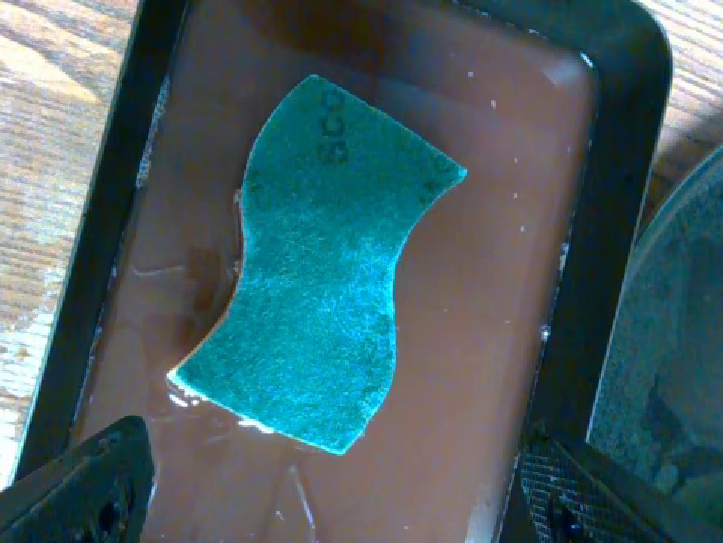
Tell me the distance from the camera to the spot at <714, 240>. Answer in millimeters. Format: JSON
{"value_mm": 245}
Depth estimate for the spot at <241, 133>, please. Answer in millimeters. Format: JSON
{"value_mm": 180}
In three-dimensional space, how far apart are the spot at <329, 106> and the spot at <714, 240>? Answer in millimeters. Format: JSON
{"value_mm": 203}
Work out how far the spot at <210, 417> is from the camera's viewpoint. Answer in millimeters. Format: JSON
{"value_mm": 180}
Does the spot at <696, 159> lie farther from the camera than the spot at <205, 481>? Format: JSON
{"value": true}
